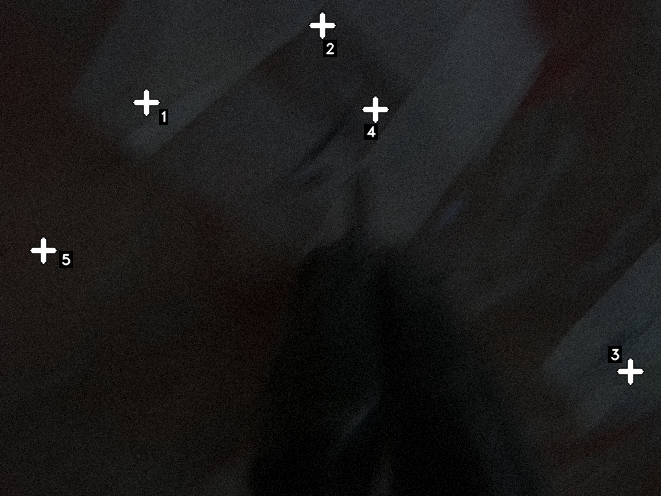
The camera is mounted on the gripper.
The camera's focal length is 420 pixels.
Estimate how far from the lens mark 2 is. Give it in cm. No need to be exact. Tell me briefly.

About 10 cm from the camera.

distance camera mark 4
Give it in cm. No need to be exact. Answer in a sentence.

I'd say 11 cm.

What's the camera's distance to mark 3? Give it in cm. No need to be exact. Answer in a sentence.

The depth is 24 cm.

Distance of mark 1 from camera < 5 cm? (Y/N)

N

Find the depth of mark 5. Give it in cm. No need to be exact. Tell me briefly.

Approximately 9 cm.

